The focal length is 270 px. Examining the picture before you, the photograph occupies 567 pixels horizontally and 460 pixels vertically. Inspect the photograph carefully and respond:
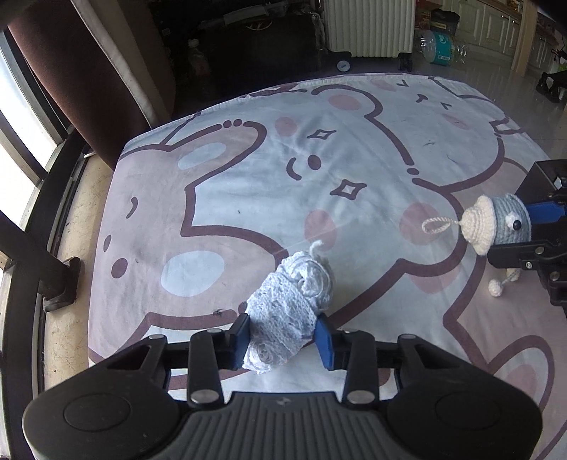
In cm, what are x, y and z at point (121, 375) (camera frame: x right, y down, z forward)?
(-4.8, 3.5, 6.2)

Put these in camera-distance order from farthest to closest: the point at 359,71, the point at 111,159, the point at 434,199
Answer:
the point at 359,71
the point at 111,159
the point at 434,199

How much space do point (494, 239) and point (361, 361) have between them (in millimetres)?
147

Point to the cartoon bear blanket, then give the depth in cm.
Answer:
(230, 184), 27.2 cm

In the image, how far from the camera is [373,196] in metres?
0.24

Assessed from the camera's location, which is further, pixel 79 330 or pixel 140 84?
pixel 140 84

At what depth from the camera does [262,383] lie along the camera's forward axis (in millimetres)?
175

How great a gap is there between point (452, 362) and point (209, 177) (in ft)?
0.94

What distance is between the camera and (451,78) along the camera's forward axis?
732mm

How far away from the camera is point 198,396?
6.1cm

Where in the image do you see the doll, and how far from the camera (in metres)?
[496,226], 0.139 metres

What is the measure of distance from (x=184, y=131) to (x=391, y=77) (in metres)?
0.36

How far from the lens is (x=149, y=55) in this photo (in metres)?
0.40

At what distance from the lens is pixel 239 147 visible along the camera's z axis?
0.30 m

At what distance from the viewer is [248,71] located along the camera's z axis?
656mm

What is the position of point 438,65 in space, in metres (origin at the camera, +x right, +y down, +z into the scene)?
(0.704, -0.871, 0.794)

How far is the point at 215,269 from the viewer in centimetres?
22.4

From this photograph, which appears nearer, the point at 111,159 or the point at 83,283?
the point at 83,283

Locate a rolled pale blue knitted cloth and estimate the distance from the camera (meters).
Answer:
(289,301), 0.144 meters

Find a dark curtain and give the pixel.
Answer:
(89, 71)

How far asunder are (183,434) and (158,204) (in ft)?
0.93
